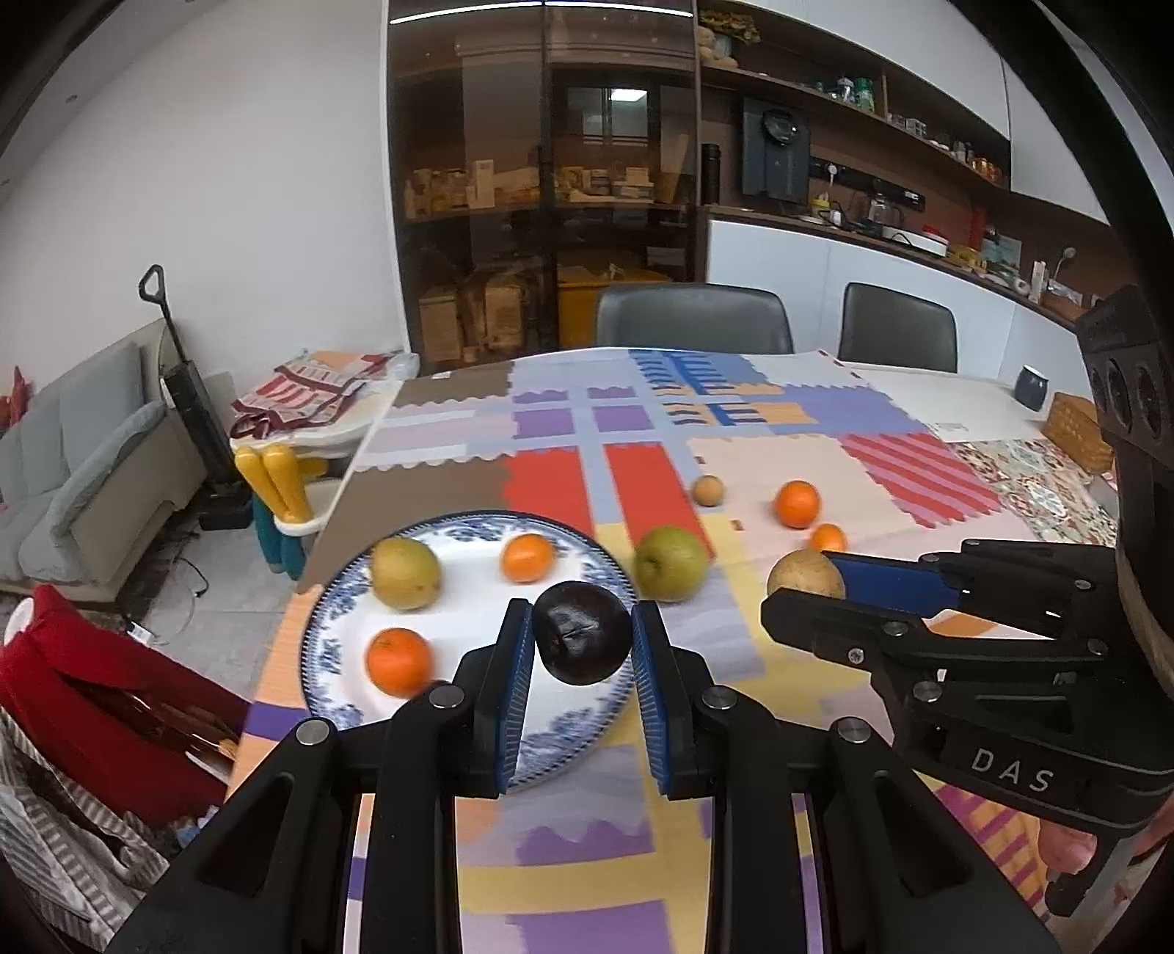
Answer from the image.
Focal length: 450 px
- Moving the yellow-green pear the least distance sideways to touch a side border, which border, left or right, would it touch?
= left
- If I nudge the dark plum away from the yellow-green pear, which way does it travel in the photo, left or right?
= right
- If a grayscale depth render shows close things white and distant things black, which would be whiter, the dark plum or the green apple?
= the dark plum
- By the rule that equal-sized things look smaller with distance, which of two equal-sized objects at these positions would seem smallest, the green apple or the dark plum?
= the green apple
